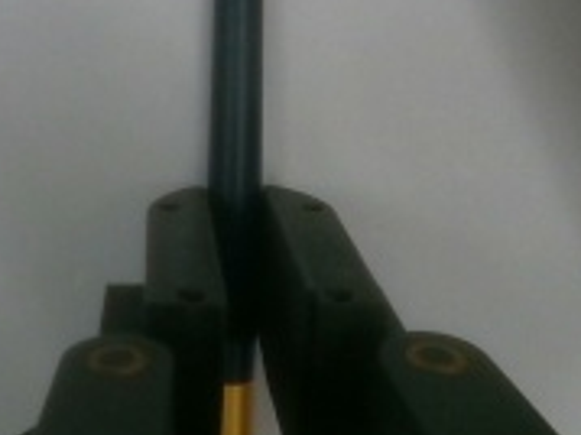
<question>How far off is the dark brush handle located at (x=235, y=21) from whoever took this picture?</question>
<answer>Roughly 9.9 cm</answer>
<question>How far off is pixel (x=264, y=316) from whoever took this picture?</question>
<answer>Roughly 9.0 cm</answer>
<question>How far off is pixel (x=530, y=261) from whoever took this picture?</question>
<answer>Roughly 11.9 cm</answer>
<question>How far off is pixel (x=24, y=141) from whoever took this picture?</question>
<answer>Roughly 10.1 cm</answer>
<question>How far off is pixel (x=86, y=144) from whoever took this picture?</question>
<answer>Roughly 10.3 cm</answer>
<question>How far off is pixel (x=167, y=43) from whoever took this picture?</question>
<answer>Roughly 10.2 cm</answer>
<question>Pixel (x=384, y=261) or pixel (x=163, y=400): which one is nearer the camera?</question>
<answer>Pixel (x=163, y=400)</answer>
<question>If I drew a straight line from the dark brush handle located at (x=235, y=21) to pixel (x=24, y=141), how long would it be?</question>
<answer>Roughly 3.6 cm</answer>
